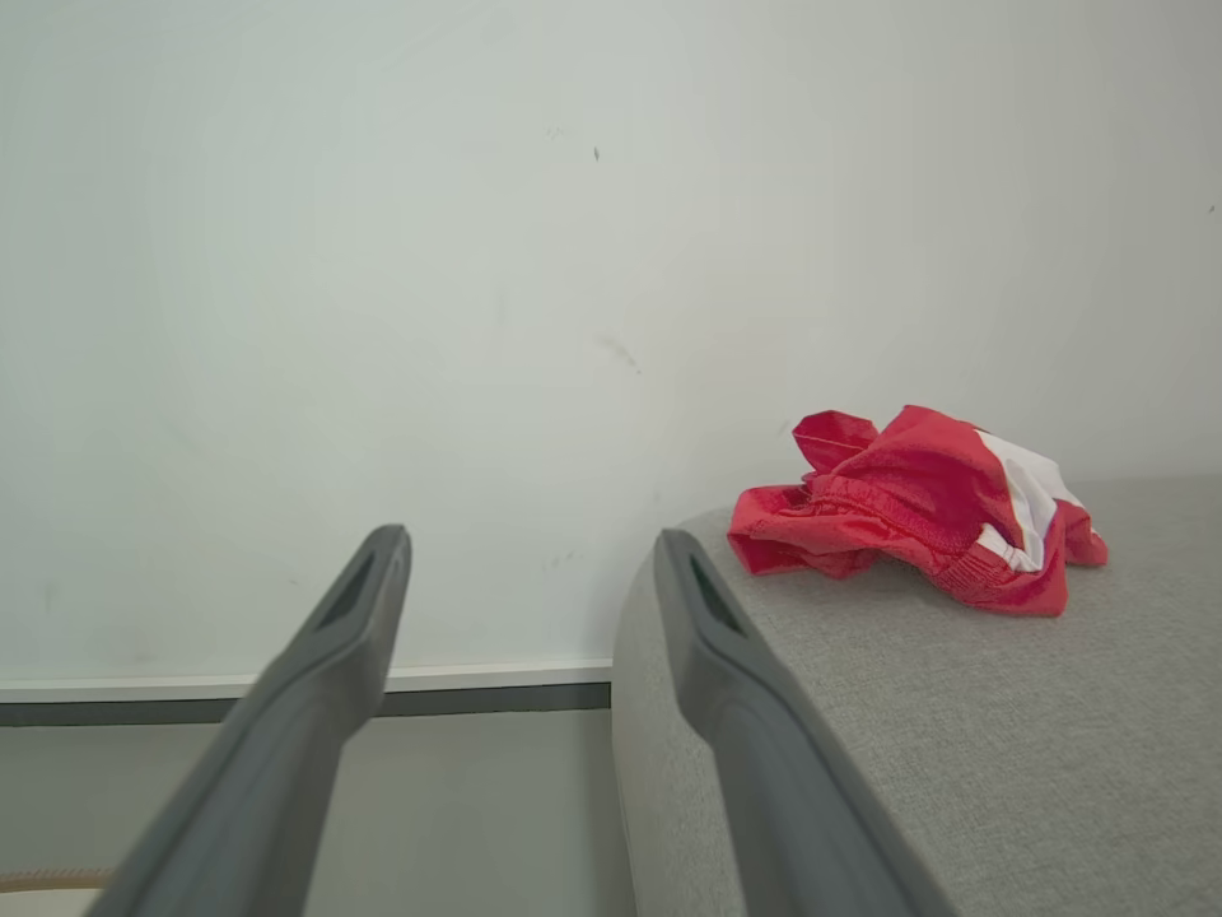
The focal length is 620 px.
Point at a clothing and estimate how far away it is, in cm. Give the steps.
Position in the image: (924, 492)
Edges: (915, 564), (938, 413)
Apparent span = √((938 - 915)² + (564 - 413)²) = 153 px
True span ≈ 8.1 cm
Depth = focal length × true span / apparent span = 620 × 8.1 / 153 = 32.8 cm
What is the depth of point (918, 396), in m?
0.583
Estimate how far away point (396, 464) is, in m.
0.612
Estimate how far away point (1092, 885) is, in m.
0.201
